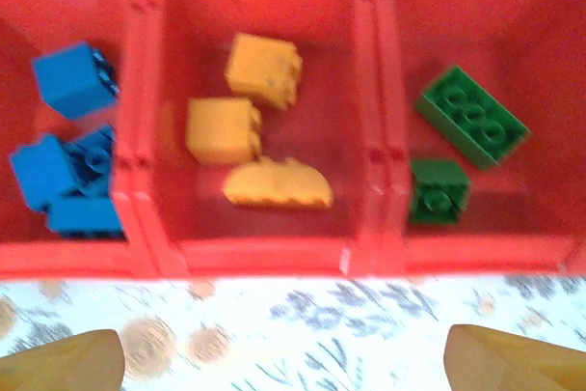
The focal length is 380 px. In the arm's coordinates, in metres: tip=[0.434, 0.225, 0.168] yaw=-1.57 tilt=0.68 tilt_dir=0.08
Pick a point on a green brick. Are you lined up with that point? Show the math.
Green brick: pixel (468, 117)
Going straight down, the gripper lands at: (298, 316)
Gap right in the image ≈ 0.114 m
Gap up in the image ≈ 0.122 m
Image right, in the arm's axes = (cos(yaw), sin(yaw)) = (cos(-1.57), sin(-1.57)) = (0.001, -1.000)
Image up, in the arm's axes = (-sin(yaw), cos(yaw)) = (1.000, 0.001)
Move = gap right × image right + gap up × image up = 0.114 × (0.001, -1.000) + 0.122 × (1.000, 0.001) = (0.122, -0.114) m
New position = tip + move = (0.434, 0.225) + (0.122, -0.114) = (0.556, 0.111) m
Length of the move = √(0.122² + (-0.114)²) = 0.167 m
Lined up (within 0.02 m)? 0.167 ≥ 0.02, so no
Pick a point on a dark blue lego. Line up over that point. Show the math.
Dark blue lego: pixel (75, 77)
Going straight down, the gripper lands at: (298, 316)
Gap right in the image ≈ -0.139 m
Gap up in the image ≈ 0.152 m
Image right, in the arm's axes = (cos(yaw), sin(yaw)) = (cos(-1.57), sin(-1.57)) = (0.001, -1.000)
Image up, in the arm's axes = (-sin(yaw), cos(yaw)) = (1.000, 0.001)
Move = gap right × image right + gap up × image up = -0.139 × (0.001, -1.000) + 0.152 × (1.000, 0.001) = (0.152, 0.139) m
New position = tip + move = (0.434, 0.225) + (0.152, 0.139) = (0.586, 0.364) m
Length of the move = √(0.152² + 0.139²) = 0.206 m
Lined up before the move (within 0.02 m)? 0.206 ≥ 0.02, so no
